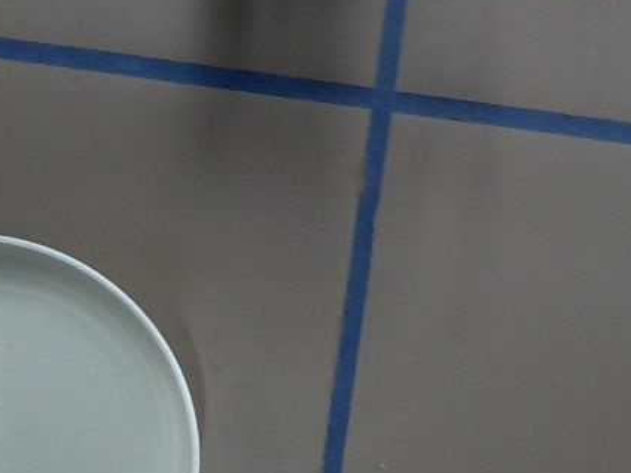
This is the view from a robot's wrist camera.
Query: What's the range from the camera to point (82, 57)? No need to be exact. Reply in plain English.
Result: Point (82, 57) is at a depth of 0.32 m.
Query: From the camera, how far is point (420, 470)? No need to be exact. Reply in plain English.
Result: The camera sees point (420, 470) at a depth of 0.35 m.
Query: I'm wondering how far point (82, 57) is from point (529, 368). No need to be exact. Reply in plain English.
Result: In the real scene, point (529, 368) and point (82, 57) are separated by 0.26 m, point to point.
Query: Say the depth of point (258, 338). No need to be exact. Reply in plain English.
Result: Point (258, 338) is at a depth of 0.34 m.
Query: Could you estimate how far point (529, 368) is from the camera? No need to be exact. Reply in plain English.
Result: Looking through the camera, point (529, 368) is about 0.35 m away.
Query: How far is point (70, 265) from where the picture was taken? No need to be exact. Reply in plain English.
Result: The depth of point (70, 265) is 0.32 m.
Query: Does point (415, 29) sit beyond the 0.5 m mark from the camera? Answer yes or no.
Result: no
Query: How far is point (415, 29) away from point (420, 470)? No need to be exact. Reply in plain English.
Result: Straight-line distance, point (415, 29) to point (420, 470): 0.22 m.
